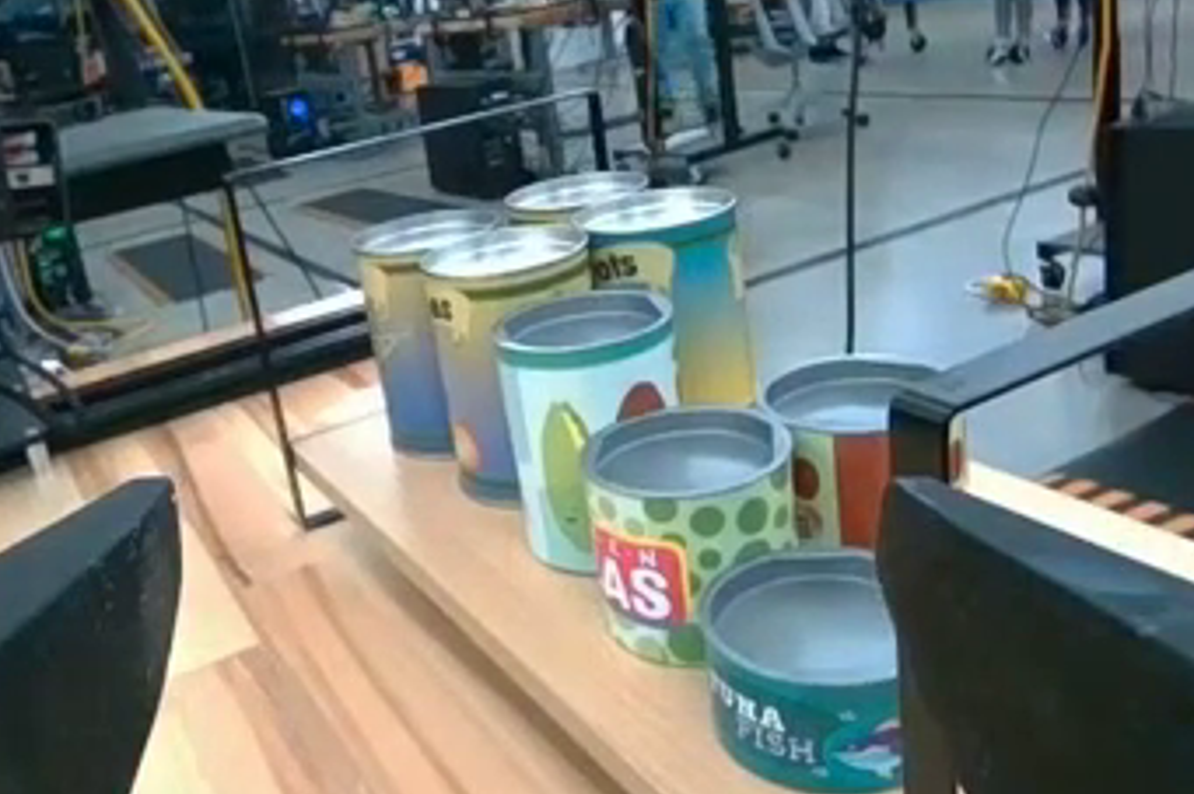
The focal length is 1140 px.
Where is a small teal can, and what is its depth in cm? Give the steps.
Location: (803, 648)
Edge pixels: (792, 550), (809, 791)
Span in the image = √((809 − 792)² + (791 − 550)²) = 242 px
True span ≈ 6.2 cm
Distance from the camera = focal length × true span / span in the image = 1140 × 6.2 / 242 = 29.2 cm
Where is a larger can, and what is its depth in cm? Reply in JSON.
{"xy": [512, 267], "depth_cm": 42.9}
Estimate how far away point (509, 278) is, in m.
0.427
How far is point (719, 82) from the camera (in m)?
4.369
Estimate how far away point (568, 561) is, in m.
0.398
